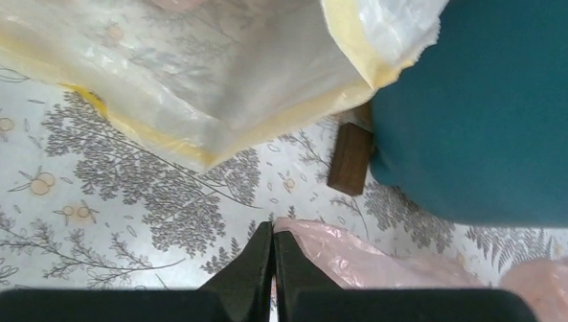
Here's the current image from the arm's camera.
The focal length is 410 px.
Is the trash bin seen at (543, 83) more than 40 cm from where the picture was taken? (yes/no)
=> no
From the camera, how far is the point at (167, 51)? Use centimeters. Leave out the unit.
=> 31.4
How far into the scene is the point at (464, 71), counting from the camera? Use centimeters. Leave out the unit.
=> 27.6
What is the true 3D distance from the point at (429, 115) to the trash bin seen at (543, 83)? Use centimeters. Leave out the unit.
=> 8.6
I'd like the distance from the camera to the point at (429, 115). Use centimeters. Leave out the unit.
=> 30.6
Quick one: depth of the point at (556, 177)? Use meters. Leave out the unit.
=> 0.245
